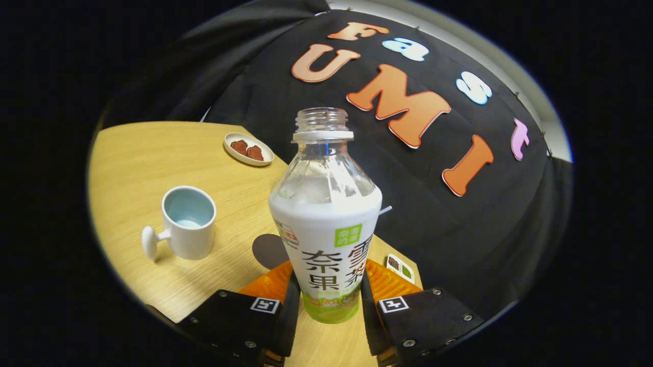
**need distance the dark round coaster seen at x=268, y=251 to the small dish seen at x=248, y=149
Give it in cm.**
44.5 cm

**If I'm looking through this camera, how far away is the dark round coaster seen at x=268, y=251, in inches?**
11.8 in

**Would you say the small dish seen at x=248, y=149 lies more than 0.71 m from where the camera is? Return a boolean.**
false

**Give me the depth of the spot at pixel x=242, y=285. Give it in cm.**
20.6 cm

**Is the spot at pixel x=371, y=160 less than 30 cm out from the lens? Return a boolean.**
false

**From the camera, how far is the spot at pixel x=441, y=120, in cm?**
45.1 cm

